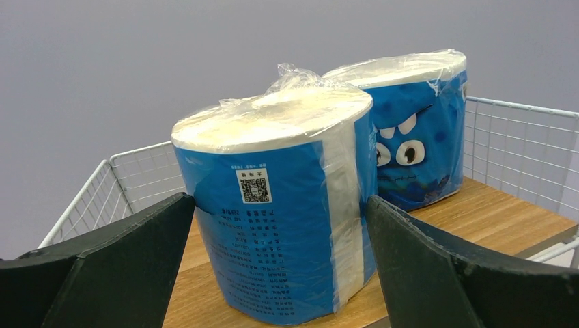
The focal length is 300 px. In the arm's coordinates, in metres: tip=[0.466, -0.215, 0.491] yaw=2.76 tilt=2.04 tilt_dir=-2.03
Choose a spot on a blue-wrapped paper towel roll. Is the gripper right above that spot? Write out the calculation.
Blue-wrapped paper towel roll: at (276, 149)
Where the gripper would land: (277, 201)
Offset right in the picture ≈ 0.007 m
Offset up in the picture ≈ -0.027 m, ignoring height (the point only appears above the landing spot because of the viewpoint)
Picture right, in the arm's axes = (cos(yaw), sin(yaw)) = (cos(2.76), sin(2.76)) = (-0.928, 0.372)
Picture up, in the arm's axes = (-sin(yaw), cos(yaw)) = (-0.372, -0.928)
Move = offset right * picture right + offset up * picture up = 0.007 * (-0.928, 0.372) + (-0.027) * (-0.372, -0.928) = (0.004, 0.028) m
Goal = tip + move = (0.466, -0.215) + (0.004, 0.028) = (0.470, -0.187) m
Distance to move = sqrt(0.004^2 + 0.028^2) = 0.028 m
Lined up (within 0.02 m)? 0.028 >= 0.02, so no
